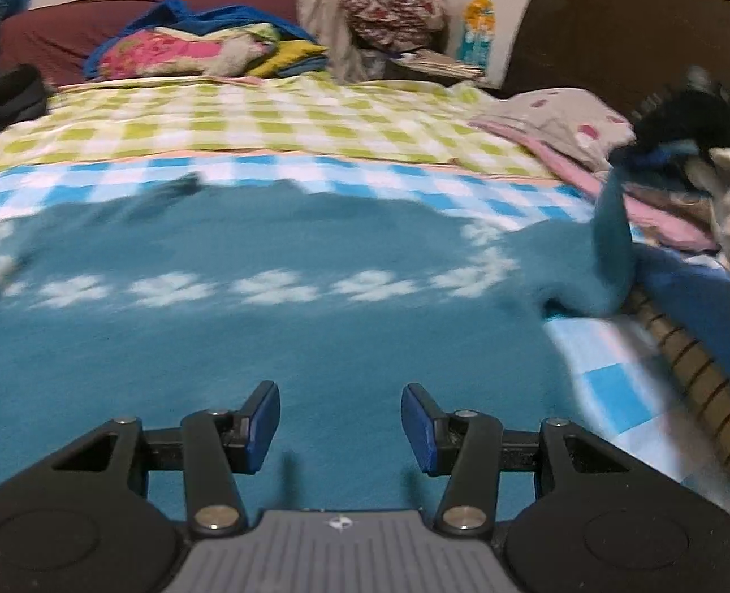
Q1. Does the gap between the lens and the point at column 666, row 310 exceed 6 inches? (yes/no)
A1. Yes.

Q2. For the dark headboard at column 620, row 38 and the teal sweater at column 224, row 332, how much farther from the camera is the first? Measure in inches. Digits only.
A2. 25.8

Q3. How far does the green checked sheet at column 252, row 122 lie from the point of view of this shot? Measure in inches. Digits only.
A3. 25.4

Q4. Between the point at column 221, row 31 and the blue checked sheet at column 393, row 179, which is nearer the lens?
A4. blue checked sheet at column 393, row 179

